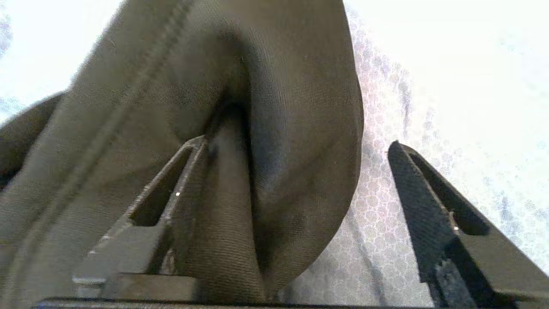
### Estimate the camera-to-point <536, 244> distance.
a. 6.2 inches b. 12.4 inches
a. 6.2 inches

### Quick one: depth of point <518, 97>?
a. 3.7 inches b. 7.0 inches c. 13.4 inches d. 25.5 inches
b. 7.0 inches

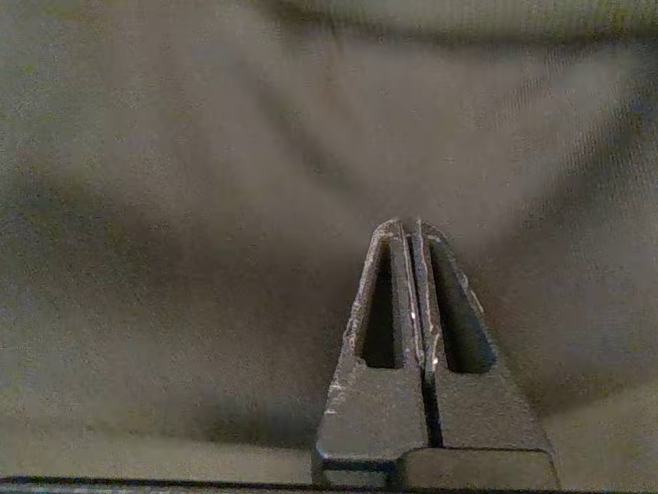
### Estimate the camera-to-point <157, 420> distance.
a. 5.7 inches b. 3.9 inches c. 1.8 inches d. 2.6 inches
a. 5.7 inches

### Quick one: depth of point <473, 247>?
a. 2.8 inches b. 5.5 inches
b. 5.5 inches

